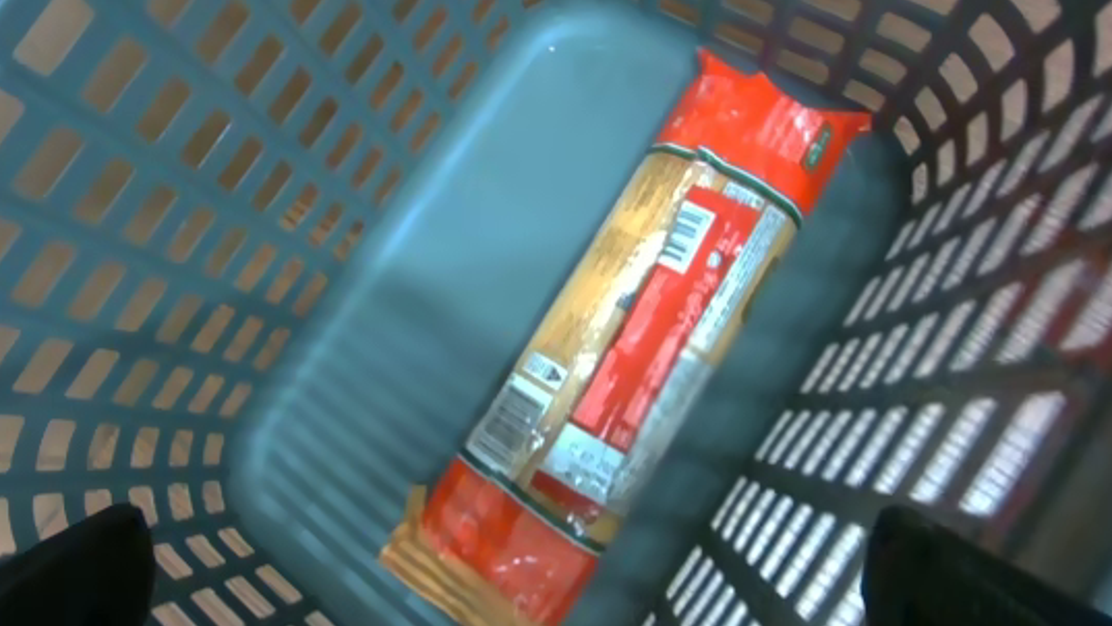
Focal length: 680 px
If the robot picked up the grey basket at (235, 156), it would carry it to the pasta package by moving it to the right in the frame.
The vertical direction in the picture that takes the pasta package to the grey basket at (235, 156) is up.
